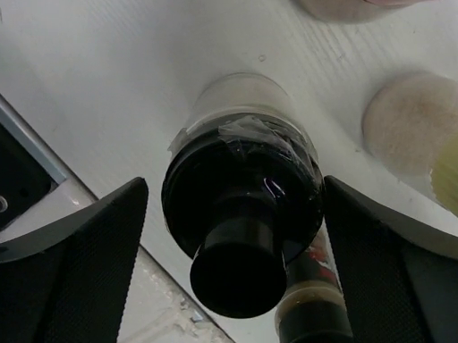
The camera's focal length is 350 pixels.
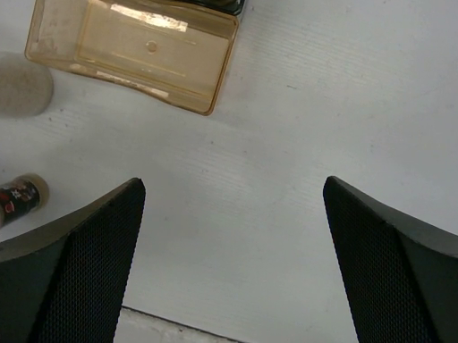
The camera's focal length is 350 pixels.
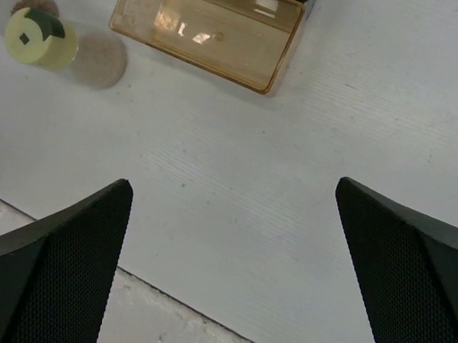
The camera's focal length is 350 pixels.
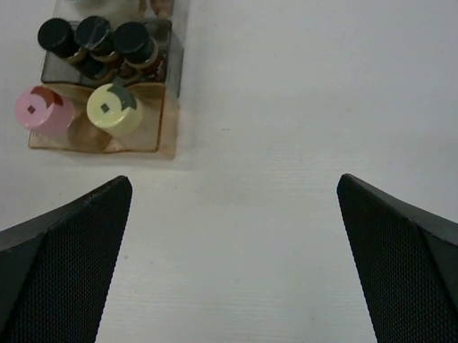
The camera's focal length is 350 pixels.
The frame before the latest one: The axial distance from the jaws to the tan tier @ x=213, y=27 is 23 cm.
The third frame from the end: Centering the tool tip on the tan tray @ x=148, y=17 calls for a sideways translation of 8 cm left.
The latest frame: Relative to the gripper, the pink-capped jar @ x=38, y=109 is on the left.
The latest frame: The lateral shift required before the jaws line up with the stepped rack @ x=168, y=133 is 8 cm left.
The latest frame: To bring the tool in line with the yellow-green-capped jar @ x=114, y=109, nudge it left.
